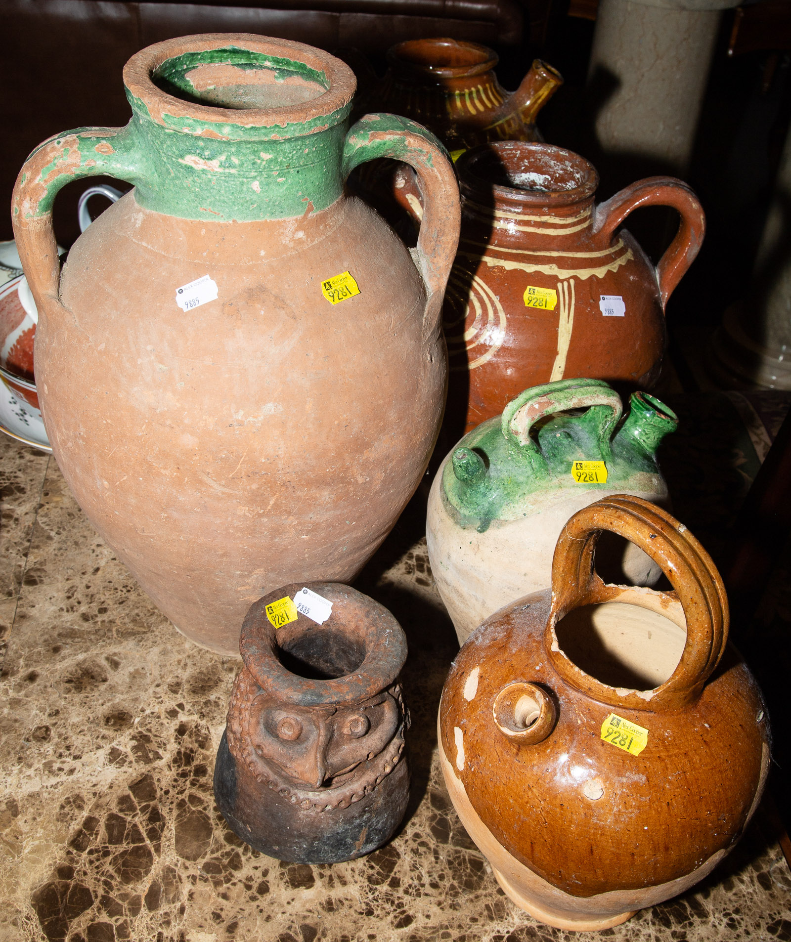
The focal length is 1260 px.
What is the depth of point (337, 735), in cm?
73.2
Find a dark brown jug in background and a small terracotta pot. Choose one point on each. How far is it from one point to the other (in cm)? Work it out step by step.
Dark brown jug in background: at (554, 277), depth ≈ 94.7 cm
Small terracotta pot: at (605, 730), depth ≈ 67.0 cm
Offset across the image ≈ 28.4 cm
Depth offset = 94.7 − 67.0 = 27.7 cm
Straight-line distance = √(offset across the image² + depth offset²) = √(28.4² + 27.7²) = 39.7 cm
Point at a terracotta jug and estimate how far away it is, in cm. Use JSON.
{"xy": [240, 326], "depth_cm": 72.5}
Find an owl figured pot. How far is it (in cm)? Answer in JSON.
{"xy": [316, 731], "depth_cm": 72.7}
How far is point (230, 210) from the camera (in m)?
0.723
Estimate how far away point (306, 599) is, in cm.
78.8
